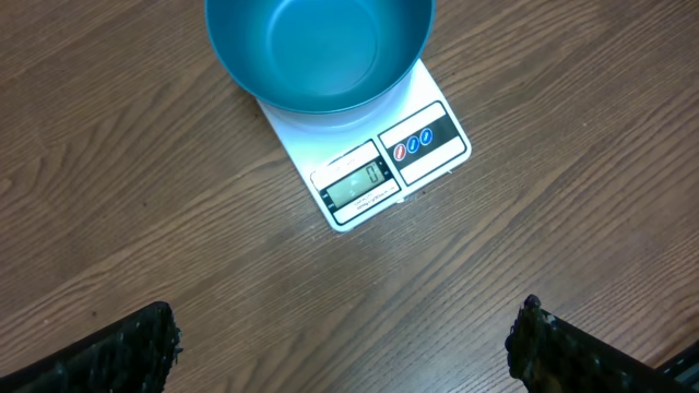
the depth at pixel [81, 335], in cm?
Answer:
33.8
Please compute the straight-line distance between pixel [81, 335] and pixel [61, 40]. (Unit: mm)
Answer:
298
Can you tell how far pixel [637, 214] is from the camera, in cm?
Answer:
34.3
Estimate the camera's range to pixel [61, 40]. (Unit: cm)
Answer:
36.2
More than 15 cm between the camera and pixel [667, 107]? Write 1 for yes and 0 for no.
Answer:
1
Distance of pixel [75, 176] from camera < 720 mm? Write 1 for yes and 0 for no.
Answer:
1
